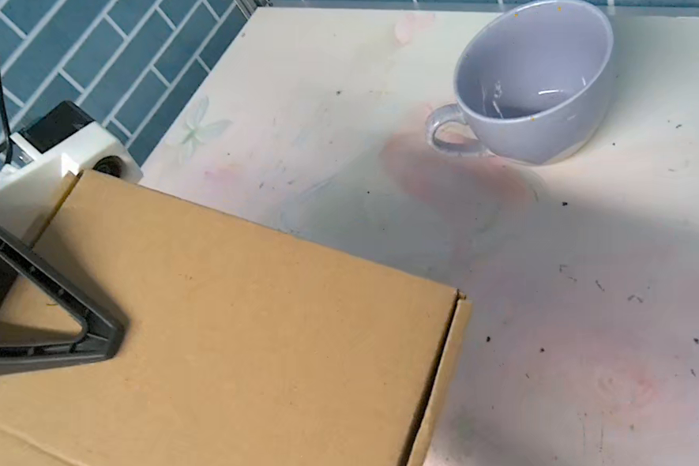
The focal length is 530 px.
[request] Would shoving the box at [224, 454] leftward bring it closer to the middle of the picture?
[reply] no
[request] Which edge of the photo, right or left, is the cup nearer to?
[reply] right
